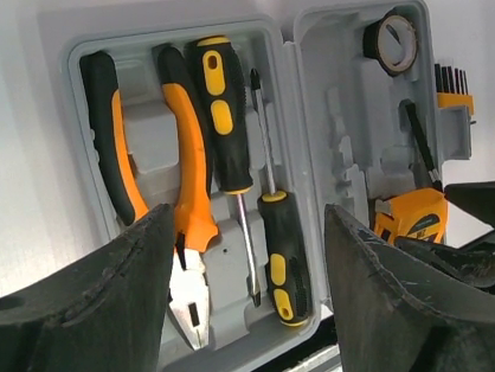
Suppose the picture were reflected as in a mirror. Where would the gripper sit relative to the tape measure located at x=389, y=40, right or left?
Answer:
Right.
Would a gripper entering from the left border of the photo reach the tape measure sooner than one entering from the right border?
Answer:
No.
